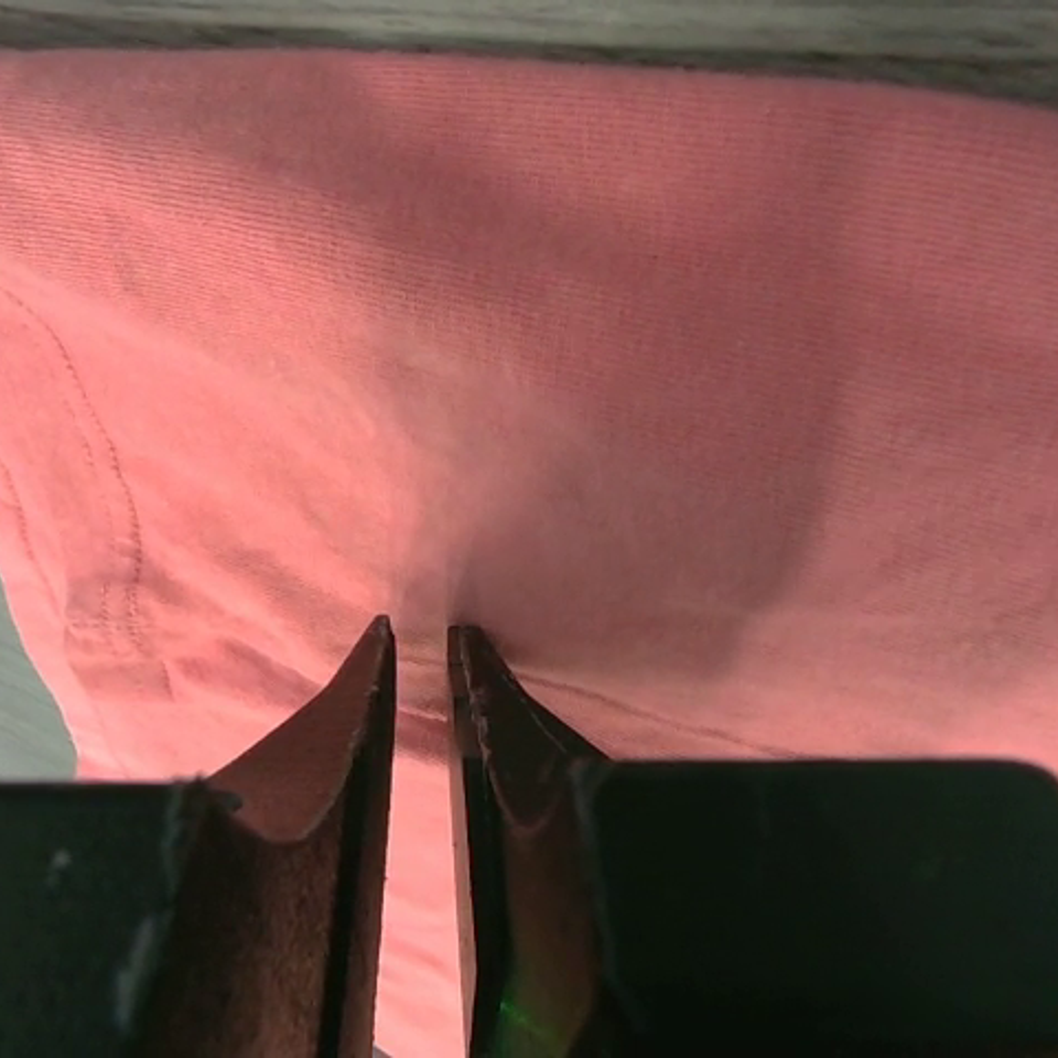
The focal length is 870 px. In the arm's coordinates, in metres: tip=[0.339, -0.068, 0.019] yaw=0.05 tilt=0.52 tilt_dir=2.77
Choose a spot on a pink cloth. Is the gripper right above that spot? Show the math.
Pink cloth: pixel (730, 391)
Going straight down, the gripper lands at: (436, 625)
Offset right in the image ~ 0.040 m
Offset up in the image ~ 0.058 m
Image right, in the arm's axes = (cos(yaw), sin(yaw)) = (cos(0.05), sin(0.05)) = (0.999, 0.050)
Image up, in the arm's axes = (-sin(yaw), cos(yaw)) = (-0.050, 0.999)
Move = offset right * image right + offset up * image up = 0.040 * (0.999, 0.050) + 0.058 * (-0.050, 0.999) = (0.037, 0.060) m
Target = tip + move = (0.339, -0.068) + (0.037, 0.060) = (0.376, -0.008) m
Distance to move = sqrt(0.037**2 + 0.060**2) = 0.070 m
Lined up (within 0.02 m)? 0.070 >= 0.02, so no
